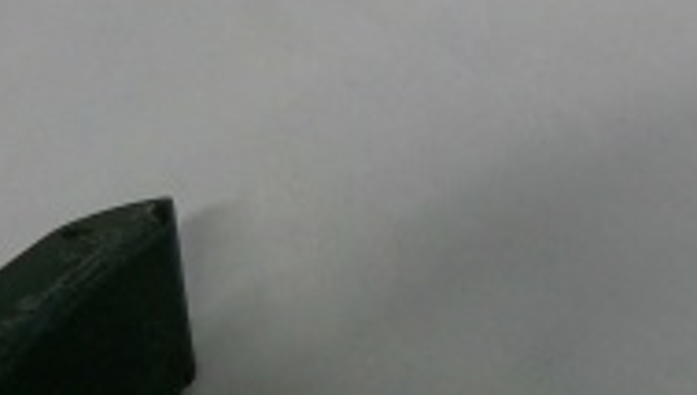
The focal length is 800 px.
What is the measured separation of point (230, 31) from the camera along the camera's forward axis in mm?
126

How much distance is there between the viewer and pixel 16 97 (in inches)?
5.02

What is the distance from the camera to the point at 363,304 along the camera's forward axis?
0.343 feet

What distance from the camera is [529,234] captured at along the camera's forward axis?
0.10m

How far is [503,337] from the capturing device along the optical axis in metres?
0.10

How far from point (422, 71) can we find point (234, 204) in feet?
0.11

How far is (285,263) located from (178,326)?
0.02 metres

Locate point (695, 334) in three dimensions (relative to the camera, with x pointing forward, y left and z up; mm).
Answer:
(94, -43, -17)

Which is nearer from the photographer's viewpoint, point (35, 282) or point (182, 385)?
point (35, 282)

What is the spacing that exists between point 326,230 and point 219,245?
0.01m

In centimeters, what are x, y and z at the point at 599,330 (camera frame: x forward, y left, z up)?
(9.7, -3.1, -1.7)

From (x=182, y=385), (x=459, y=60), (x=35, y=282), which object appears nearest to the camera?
(x=35, y=282)

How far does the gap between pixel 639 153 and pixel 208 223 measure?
5.9cm

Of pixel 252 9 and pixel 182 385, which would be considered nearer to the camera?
pixel 182 385

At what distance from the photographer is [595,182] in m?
0.10

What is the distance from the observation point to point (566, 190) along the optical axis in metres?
0.10

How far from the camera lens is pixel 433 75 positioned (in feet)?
0.38

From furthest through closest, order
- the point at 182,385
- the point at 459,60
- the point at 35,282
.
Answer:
the point at 459,60 → the point at 182,385 → the point at 35,282

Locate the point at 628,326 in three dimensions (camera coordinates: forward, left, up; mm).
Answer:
(96, -35, -16)

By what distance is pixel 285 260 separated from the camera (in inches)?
4.29
